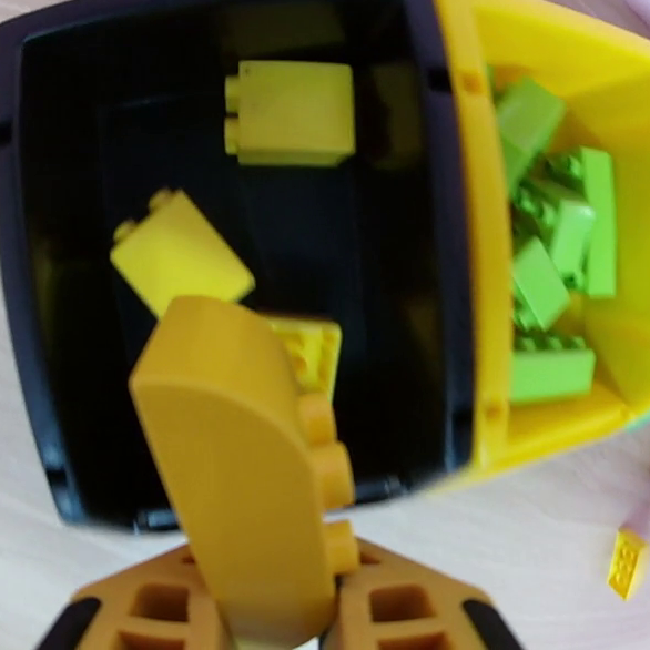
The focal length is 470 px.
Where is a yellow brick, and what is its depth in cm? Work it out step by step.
Position in the image: (170, 255)
Opposite edges: (139, 295), (216, 232)
Span in the image = √((216 − 139)² + (295 − 232)²) = 99 px
Real span ≈ 3.2 cm
Distance = focal length × real span / span in the image = 470 × 3.2 / 99 = 15.2 cm
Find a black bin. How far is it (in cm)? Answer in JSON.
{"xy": [109, 98], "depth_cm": 15.4}
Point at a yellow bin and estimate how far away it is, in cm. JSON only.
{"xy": [617, 82], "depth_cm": 13.6}
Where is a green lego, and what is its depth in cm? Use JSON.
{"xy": [552, 367], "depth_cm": 16.8}
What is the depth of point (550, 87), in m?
0.16
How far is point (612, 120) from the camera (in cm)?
14.9
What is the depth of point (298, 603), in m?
0.06
